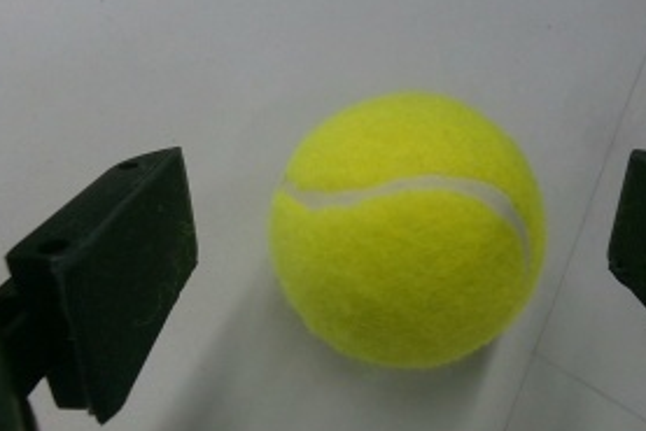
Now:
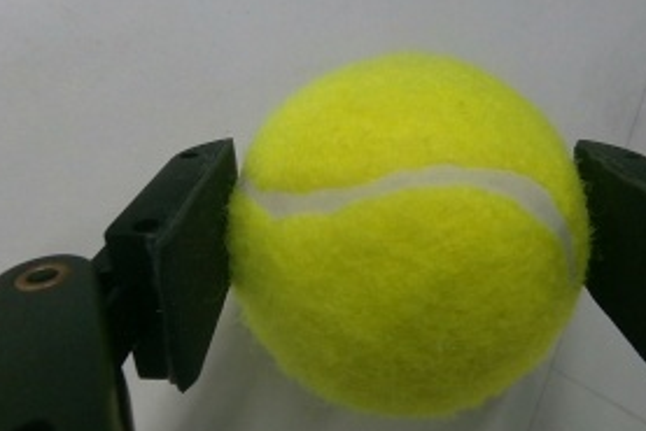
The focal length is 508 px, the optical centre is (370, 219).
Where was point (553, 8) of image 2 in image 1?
[541, 46]
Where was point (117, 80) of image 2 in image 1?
[168, 102]
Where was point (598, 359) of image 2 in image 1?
[574, 347]
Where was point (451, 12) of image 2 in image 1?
[451, 49]
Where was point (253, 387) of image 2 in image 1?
[281, 360]
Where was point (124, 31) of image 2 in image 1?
[174, 61]
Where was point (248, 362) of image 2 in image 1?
[277, 338]
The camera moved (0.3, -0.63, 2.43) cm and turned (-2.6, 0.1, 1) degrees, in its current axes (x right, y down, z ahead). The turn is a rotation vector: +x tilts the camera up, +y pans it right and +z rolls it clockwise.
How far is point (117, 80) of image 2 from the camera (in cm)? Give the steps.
In image 1: (168, 102)
Lens distortion: small
With the camera's turn undone = (168, 102) rotated by (2.6, -0.1, -1) degrees = (162, 81)
Shift in x = 162 - 117 = 45 px
Pixels from centre = 162 - 370 = -208 px
Depth = (focal length * move right - pixels from centre * move ahead) / shift = (508 * 0.3 - (-208) * 2.43) / 45 = (152.4 - (-505.44)) / 45 = 657.84 / 45 = 14.6 cm
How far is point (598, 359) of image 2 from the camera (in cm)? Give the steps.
In image 1: (574, 347)
Lens distortion: small
With the camera's turn undone = (574, 347) rotated by (2.6, -0.1, -1) degrees = (573, 319)
Shift in y = 319 - 359 = -40 px
Pixels from centre = 319 - 219 = 100 px
Depth = (focal length * move down - pixels from centre * move ahead) / shift = (508 * (-0.63) - 100 * 2.43) / (-40) = (-320.04 - 243) / (-40) = -563.04 / (-40) = 14.1 cm
